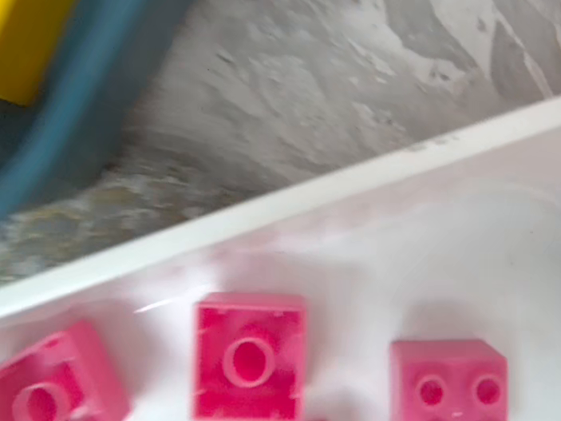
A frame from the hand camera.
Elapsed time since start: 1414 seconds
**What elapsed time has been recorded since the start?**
The recorded elapsed time is 1414 seconds.

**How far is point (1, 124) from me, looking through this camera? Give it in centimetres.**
approx. 17.7 centimetres

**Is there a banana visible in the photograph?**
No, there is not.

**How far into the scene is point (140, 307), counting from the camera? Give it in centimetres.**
approx. 17.5 centimetres

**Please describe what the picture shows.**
The picture shows pink toy bricks in a white container on a grey, mottled surface, with part of a blue object and something yellow at the upper left.

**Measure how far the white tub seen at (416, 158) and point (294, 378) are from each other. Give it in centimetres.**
approx. 7.7 centimetres

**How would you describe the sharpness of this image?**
The image is somewhat blurry, with soft edges throughout.

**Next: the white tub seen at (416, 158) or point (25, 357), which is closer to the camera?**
the white tub seen at (416, 158)

